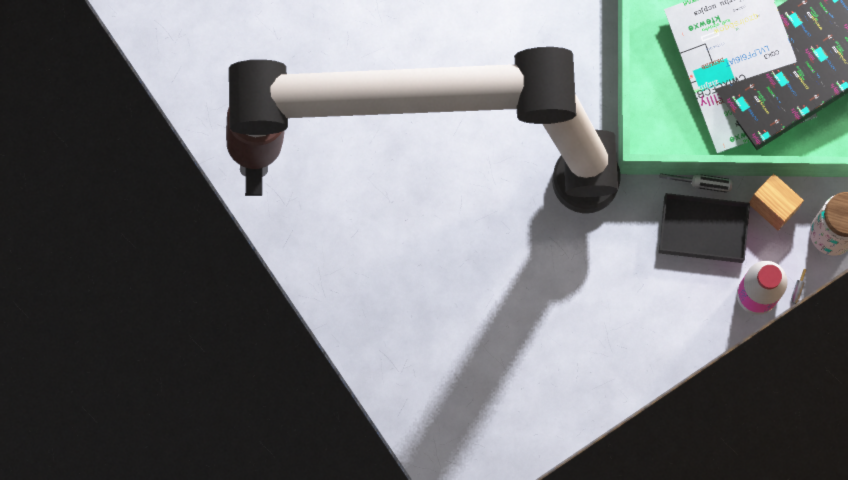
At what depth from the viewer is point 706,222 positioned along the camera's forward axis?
11.287ft

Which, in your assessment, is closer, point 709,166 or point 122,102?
point 709,166

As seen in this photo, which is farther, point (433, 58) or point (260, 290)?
point (260, 290)

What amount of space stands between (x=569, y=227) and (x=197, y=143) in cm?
50.6

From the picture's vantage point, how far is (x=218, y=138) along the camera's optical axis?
11.364 feet

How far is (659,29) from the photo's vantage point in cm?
349.5

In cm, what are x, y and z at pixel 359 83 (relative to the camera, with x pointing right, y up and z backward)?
(-7.4, 17.9, -299.0)

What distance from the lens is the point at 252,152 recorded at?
3.123m

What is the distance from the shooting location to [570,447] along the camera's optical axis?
338.0cm

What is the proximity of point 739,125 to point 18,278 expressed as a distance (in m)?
1.243

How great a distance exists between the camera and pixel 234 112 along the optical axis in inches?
118.59

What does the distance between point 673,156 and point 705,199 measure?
0.084 meters

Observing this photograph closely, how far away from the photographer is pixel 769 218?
3425 mm

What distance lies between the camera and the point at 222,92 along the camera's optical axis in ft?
11.407

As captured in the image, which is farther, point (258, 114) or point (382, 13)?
point (382, 13)

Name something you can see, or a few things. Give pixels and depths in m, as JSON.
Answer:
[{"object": "bottle", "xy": [762, 287], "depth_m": 3.315}, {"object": "book", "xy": [727, 54], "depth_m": 3.450}]

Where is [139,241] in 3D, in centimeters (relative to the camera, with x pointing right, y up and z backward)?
(-44.6, -0.2, -408.4)

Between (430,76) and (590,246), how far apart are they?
0.541 m
